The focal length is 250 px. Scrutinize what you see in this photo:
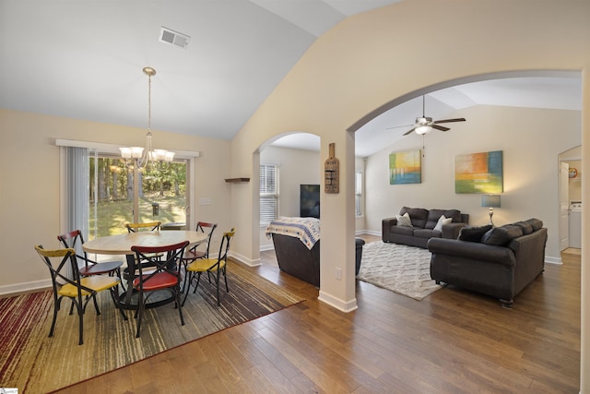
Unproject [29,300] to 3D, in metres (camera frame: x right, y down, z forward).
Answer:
(-3.39, 1.32, 3.21)

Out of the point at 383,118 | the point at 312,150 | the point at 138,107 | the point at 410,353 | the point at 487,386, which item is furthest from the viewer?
the point at 312,150

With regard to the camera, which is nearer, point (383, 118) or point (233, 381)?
point (233, 381)

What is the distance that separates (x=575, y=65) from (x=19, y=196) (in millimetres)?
5975

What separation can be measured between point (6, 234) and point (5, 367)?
2360 mm

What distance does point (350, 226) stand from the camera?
3.00 metres

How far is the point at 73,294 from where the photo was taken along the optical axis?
2.38m

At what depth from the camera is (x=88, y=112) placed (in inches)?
148

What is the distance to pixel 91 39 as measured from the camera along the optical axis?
8.81 feet

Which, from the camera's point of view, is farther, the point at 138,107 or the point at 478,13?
the point at 138,107

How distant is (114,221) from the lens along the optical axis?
4.28m

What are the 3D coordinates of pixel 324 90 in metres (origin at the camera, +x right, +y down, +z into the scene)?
(0.38, -1.35, 3.20)

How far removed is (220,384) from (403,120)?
633cm

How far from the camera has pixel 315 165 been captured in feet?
23.7

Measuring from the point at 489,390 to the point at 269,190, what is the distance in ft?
17.1

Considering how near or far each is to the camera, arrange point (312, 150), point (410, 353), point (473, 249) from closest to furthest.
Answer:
point (410, 353)
point (473, 249)
point (312, 150)

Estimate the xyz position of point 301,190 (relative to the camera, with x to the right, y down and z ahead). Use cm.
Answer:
(18, -17, 656)

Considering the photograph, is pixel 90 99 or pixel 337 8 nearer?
pixel 337 8

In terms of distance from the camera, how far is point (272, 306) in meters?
3.07

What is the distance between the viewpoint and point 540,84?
3.39 meters

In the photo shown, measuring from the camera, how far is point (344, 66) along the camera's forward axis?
2.97 metres

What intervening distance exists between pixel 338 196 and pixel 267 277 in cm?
198

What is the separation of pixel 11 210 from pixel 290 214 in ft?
16.2
